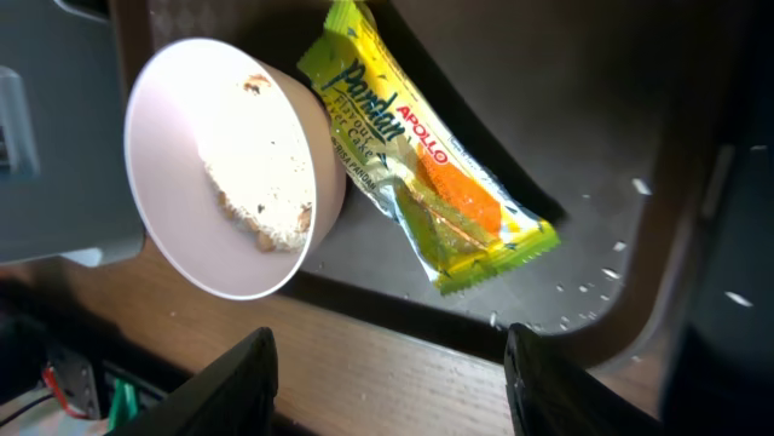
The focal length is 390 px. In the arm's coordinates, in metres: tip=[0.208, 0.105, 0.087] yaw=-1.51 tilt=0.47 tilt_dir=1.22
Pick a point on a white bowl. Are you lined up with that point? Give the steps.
White bowl: pixel (175, 103)
Where the gripper would land: (466, 253)
Error right in the picture ~ -0.149 m
Error up in the picture ~ 0.063 m
Picture right, in the arm's axes = (cos(yaw), sin(yaw)) = (cos(-1.51), sin(-1.51)) = (0.061, -0.998)
Picture up, in the arm's axes = (-sin(yaw), cos(yaw)) = (0.998, 0.061)
Move = error right * picture right + error up * picture up = -0.149 * (0.061, -0.998) + 0.063 * (0.998, 0.061) = (0.054, 0.153) m
New position = tip + move = (0.208, 0.105) + (0.054, 0.153) = (0.262, 0.258) m
Length of the move = sqrt(0.054**2 + 0.153**2) = 0.162 m
Lined up (within 0.02 m)? 0.162 >= 0.02, so no
